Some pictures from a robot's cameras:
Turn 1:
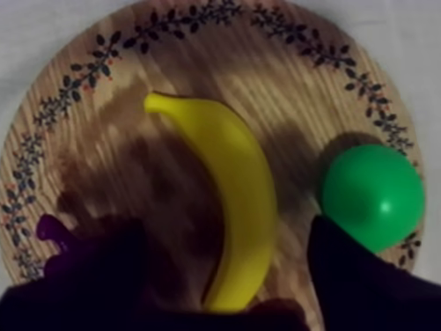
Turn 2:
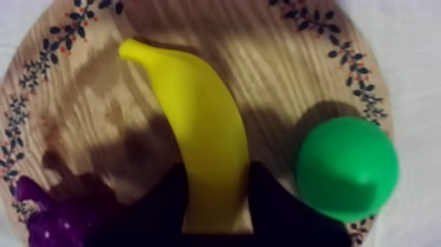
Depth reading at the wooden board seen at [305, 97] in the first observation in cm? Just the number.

21.2

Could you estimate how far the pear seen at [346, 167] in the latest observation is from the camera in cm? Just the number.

11.6

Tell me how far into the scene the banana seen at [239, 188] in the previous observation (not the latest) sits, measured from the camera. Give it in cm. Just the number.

18.3

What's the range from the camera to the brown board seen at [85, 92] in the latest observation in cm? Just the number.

13.8

